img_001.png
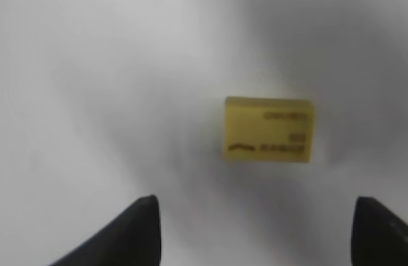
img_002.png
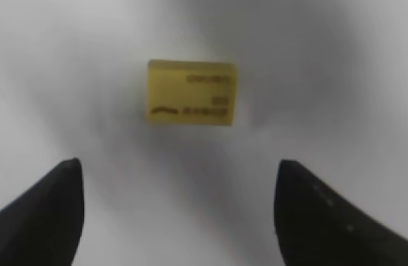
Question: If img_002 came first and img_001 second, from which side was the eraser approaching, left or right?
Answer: left

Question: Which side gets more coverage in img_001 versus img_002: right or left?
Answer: left

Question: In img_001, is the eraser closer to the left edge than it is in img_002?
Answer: no

